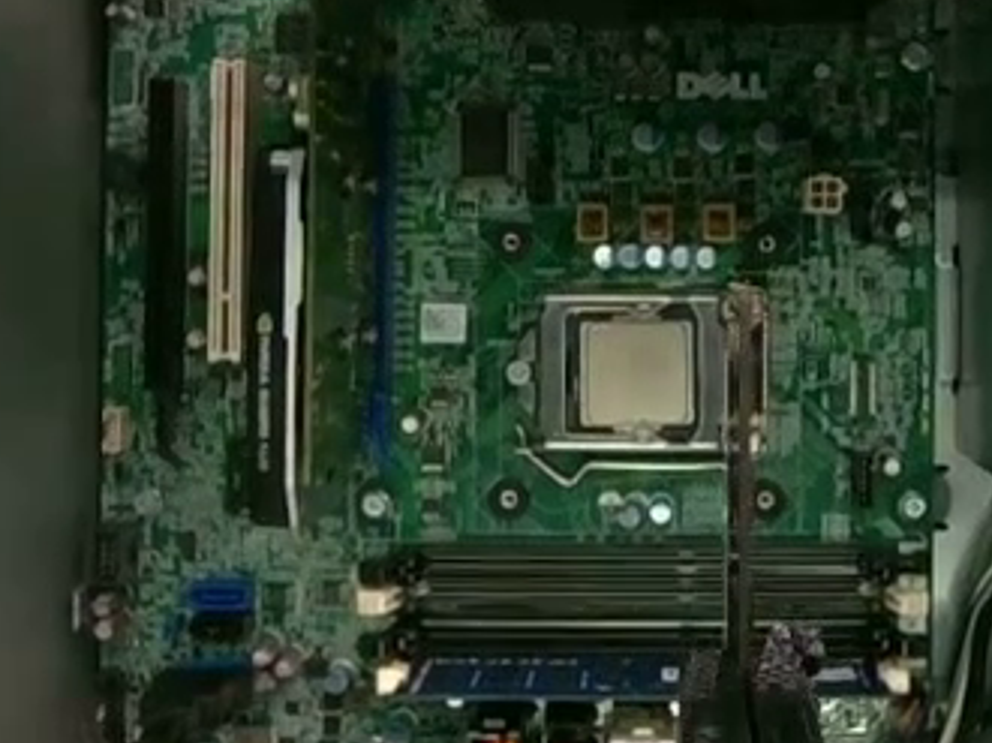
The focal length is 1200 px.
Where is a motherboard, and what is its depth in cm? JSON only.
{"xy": [464, 275], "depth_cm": 35.0}
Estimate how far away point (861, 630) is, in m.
0.344
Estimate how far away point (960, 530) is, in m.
0.361
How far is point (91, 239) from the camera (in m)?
0.342
